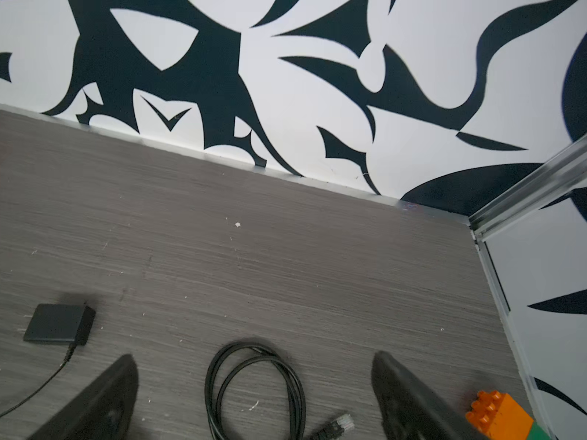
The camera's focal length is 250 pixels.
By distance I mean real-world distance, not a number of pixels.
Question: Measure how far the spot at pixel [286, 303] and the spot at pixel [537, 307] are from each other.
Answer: 38.9 centimetres

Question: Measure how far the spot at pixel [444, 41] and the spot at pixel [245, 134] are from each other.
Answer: 28.4 centimetres

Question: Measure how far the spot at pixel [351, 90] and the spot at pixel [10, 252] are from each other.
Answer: 49.2 centimetres

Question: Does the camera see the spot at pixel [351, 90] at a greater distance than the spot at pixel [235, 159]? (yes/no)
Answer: no

